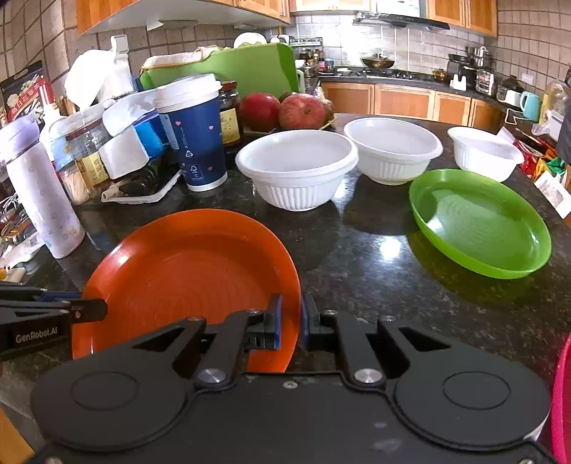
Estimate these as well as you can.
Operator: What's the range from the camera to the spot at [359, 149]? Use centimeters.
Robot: 29.3
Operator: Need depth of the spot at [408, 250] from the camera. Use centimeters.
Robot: 23.6
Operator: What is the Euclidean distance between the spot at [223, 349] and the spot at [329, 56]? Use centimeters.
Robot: 316.0
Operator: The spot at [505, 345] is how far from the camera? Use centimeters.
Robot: 14.6
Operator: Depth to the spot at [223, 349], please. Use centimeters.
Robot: 6.8
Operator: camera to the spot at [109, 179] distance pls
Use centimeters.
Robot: 32.8
